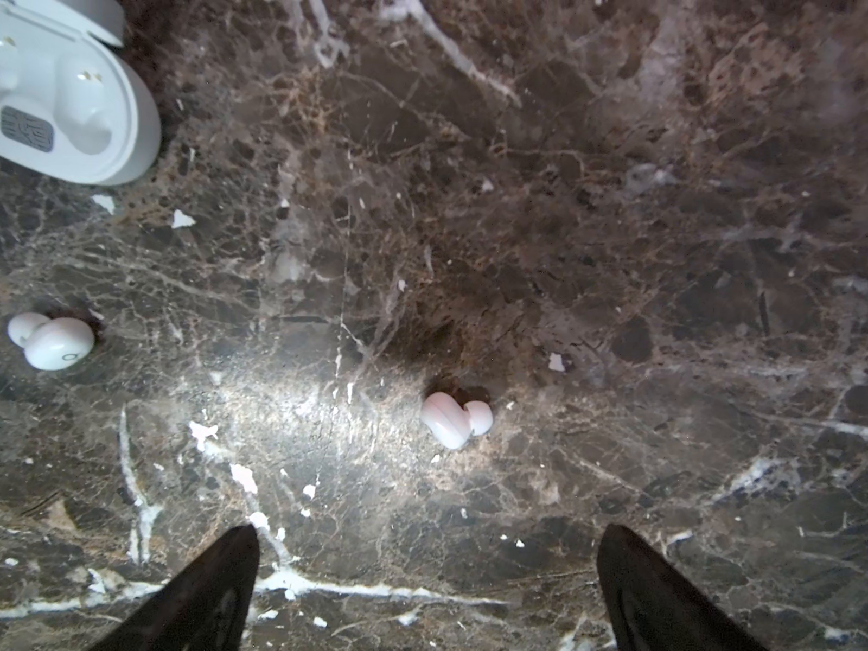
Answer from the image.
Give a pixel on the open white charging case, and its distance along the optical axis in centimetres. <43, 96>, 10.9 centimeters
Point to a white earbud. <52, 342>
